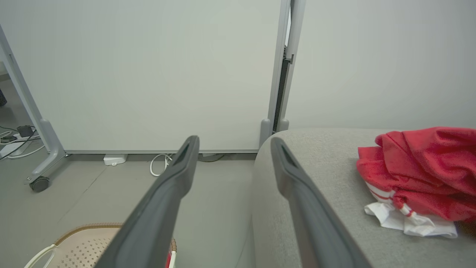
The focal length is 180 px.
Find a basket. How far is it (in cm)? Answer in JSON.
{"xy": [76, 250], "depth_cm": 41.8}
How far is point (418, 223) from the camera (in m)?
0.207
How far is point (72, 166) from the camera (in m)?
0.832
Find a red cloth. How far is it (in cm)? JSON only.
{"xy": [420, 163], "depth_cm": 19.6}
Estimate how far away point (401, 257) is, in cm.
19.0
